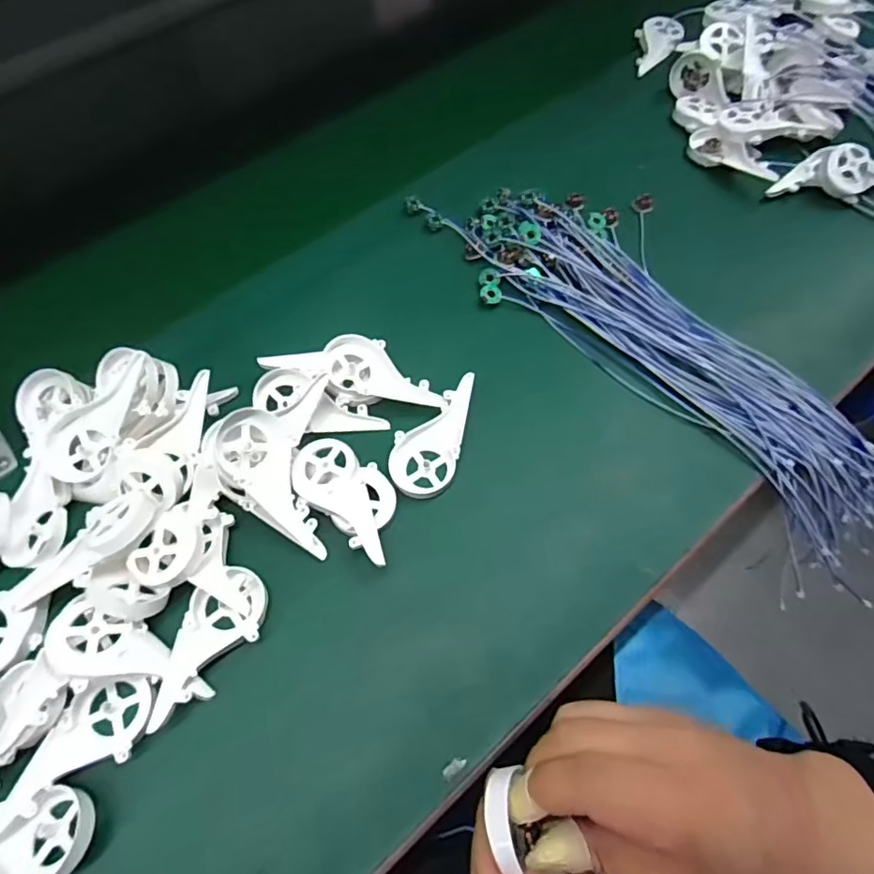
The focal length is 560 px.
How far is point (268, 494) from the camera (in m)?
0.351
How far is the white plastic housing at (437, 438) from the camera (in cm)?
39.2
